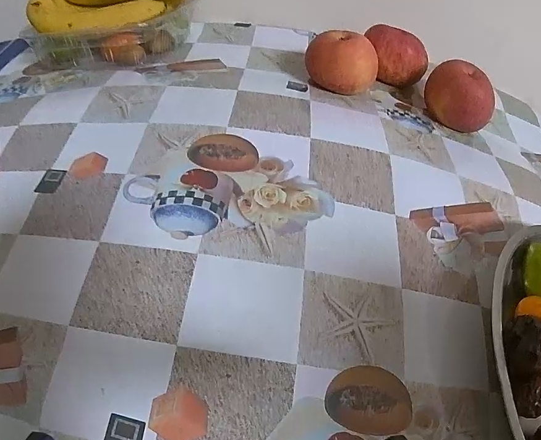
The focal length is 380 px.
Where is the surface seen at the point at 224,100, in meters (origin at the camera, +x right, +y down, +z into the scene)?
(-0.038, -0.110, 0.332)

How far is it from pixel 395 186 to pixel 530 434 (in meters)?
0.20

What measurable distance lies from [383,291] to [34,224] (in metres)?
0.24

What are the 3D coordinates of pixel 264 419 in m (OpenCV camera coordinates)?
(-0.001, 0.099, 0.172)

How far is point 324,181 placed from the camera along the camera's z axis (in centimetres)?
28.2

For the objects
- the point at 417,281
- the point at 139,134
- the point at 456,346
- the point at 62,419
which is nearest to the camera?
the point at 62,419

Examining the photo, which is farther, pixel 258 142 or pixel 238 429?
pixel 258 142

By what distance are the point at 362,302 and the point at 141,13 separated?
34.9cm

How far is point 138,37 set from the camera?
1.154 feet

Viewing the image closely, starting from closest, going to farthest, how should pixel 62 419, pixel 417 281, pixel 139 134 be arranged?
1. pixel 62 419
2. pixel 417 281
3. pixel 139 134

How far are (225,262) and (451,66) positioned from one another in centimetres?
31.1

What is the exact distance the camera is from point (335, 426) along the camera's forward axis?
0.570 ft

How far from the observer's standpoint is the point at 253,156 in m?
0.29

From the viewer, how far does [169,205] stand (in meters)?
0.25

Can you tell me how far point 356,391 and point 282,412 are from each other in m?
0.04

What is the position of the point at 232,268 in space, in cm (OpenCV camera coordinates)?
(-2.3, 2.9, 22.7)

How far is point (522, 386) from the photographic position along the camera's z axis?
17.7cm

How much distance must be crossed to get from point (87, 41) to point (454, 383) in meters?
0.45

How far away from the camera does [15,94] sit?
13.54 inches

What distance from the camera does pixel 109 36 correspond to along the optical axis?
34.2cm

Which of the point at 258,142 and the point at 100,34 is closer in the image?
the point at 258,142

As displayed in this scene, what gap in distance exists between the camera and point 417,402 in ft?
0.61

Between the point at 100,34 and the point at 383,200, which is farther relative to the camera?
the point at 100,34
